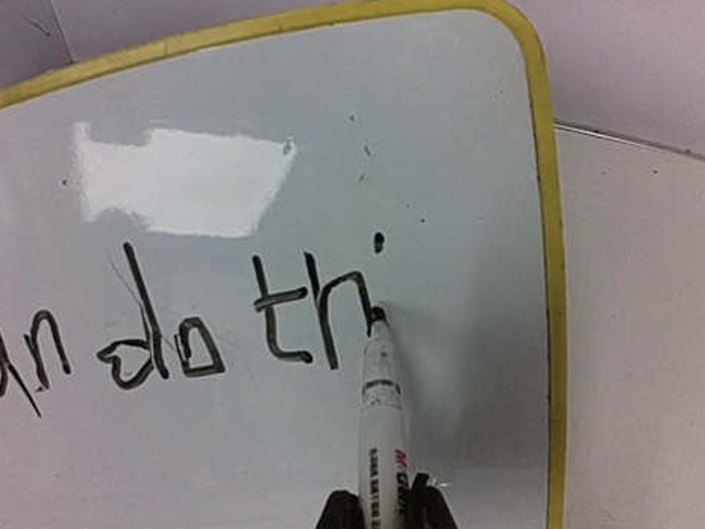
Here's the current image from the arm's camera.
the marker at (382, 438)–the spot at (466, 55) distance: 8.9 centimetres
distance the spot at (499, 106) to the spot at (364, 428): 8.1 centimetres
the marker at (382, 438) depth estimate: 9.8 centimetres
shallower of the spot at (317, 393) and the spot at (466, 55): The spot at (466, 55)
